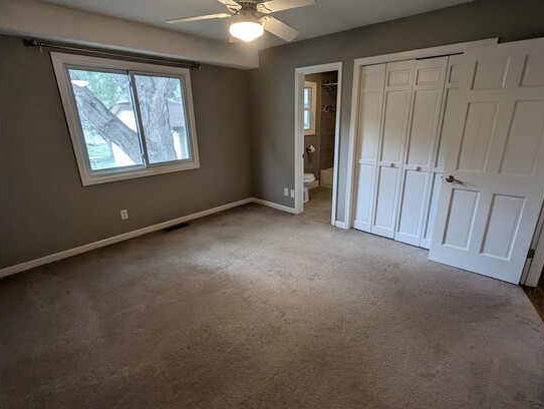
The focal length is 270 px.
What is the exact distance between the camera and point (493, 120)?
225 cm

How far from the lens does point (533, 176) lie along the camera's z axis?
2.14m

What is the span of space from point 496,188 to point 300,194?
2.52 meters

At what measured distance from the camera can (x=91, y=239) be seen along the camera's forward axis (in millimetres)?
3354

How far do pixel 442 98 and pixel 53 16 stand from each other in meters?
3.72

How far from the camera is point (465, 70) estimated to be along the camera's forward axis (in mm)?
2309

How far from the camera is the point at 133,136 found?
11.6 feet

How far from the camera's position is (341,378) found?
1596 millimetres

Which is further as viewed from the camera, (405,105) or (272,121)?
(272,121)

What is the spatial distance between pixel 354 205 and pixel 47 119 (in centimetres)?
356

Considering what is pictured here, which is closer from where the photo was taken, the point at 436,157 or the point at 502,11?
the point at 502,11

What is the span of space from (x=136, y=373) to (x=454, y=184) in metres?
3.02

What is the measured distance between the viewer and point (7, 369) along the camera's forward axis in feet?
5.84

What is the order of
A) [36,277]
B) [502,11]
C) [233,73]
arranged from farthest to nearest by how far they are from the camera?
1. [233,73]
2. [36,277]
3. [502,11]

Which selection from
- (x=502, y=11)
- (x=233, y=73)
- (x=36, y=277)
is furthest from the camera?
(x=233, y=73)

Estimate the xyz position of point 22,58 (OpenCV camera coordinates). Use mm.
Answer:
(-2295, -1352, 2659)

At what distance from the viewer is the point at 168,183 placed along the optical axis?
3.91m

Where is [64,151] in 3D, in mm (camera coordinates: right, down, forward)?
(-2174, -556, 3007)

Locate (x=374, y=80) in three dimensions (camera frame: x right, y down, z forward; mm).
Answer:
(1207, -1441, 3097)

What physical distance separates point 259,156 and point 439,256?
3.06m

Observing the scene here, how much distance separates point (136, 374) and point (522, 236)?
10.5 feet

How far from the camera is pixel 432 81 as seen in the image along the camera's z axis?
2700 mm

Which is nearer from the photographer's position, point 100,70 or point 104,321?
point 104,321
